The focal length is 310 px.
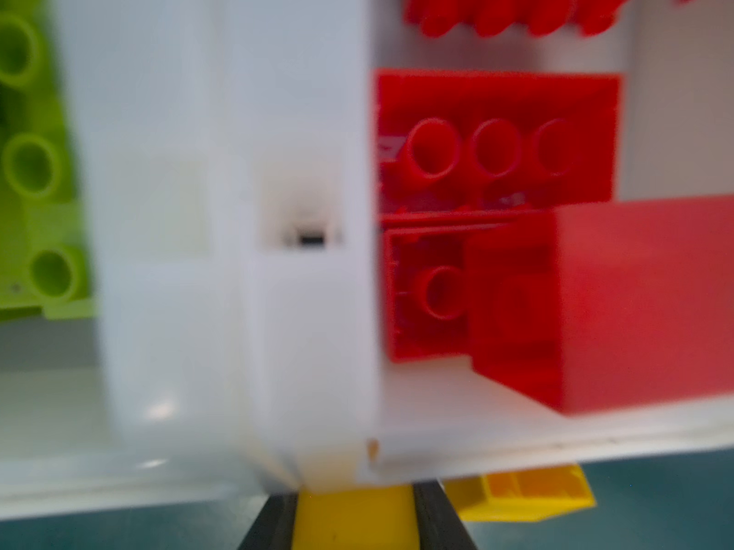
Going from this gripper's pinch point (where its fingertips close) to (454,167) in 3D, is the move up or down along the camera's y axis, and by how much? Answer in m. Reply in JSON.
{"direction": "up", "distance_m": 0.084}

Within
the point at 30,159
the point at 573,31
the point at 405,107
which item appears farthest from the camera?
the point at 573,31

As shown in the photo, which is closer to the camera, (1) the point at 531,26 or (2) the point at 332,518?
(2) the point at 332,518

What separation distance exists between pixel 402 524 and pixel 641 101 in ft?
0.44

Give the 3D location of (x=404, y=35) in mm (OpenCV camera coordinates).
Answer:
(11, -65, 97)

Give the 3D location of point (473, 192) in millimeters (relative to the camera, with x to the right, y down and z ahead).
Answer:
(28, -20, 87)

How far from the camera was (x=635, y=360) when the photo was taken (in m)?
0.05

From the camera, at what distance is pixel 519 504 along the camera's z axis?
85 mm

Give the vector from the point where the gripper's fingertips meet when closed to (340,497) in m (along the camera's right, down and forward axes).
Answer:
(0.000, -0.011, -0.023)

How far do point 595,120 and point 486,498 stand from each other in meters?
0.10

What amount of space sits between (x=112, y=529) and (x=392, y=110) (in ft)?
0.50

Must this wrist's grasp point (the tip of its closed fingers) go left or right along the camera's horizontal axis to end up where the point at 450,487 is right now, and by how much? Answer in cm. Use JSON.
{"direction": "right", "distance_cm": 3.2}

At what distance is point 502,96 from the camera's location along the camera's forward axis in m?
0.08

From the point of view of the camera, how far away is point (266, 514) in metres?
0.07

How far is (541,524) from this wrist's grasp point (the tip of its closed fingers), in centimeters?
8.6

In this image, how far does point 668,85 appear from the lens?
0.330ft

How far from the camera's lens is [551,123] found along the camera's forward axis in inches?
3.21

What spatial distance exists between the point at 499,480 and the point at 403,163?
8.3cm

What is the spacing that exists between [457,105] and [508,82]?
0.01 m

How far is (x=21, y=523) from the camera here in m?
0.09

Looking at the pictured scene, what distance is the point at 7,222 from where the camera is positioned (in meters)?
0.06

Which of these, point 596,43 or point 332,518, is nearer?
point 332,518

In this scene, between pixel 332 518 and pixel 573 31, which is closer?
pixel 332 518

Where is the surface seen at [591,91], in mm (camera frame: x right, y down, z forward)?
(55, -42, 84)

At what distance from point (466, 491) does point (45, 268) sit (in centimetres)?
11.1

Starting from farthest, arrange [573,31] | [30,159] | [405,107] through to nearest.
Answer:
[573,31], [405,107], [30,159]

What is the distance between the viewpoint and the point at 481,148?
0.277 ft
